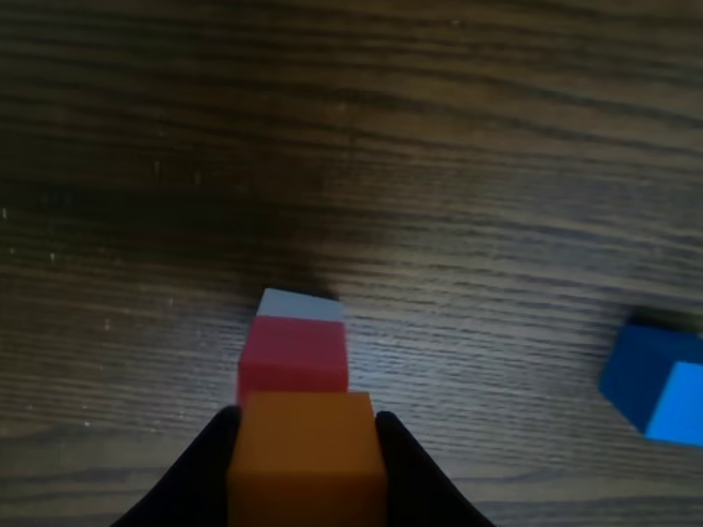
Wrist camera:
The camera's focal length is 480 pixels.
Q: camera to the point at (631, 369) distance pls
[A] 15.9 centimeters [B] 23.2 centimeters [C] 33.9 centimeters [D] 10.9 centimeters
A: A
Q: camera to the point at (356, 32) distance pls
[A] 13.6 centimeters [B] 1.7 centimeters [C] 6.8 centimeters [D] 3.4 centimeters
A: A
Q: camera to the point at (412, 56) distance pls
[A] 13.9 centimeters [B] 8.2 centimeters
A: A
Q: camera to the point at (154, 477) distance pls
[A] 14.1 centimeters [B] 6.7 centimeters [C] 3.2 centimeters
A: B
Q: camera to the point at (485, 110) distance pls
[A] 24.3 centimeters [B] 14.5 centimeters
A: B
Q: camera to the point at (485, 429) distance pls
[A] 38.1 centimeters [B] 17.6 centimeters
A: B
